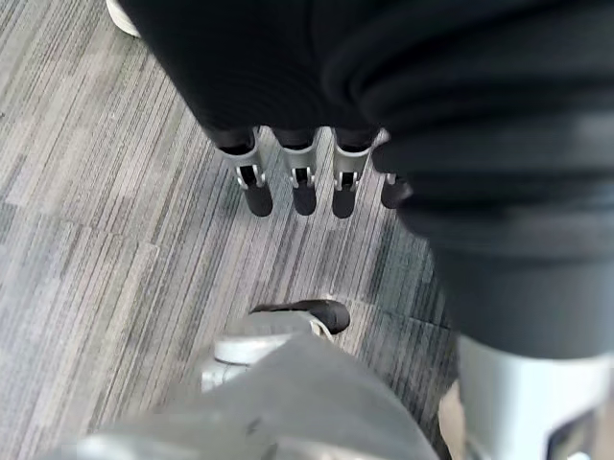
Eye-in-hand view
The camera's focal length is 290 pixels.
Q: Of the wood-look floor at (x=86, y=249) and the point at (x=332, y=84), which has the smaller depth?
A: That would be the point at (x=332, y=84).
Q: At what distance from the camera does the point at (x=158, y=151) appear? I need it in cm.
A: It's about 61.5 centimeters away.
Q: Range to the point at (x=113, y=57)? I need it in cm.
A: It's 64.4 centimeters away.
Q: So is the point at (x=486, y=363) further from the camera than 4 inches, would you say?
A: No.
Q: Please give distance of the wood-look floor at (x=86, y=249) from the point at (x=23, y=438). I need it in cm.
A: About 39.1 centimeters apart.
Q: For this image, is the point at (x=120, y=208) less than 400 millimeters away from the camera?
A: No.
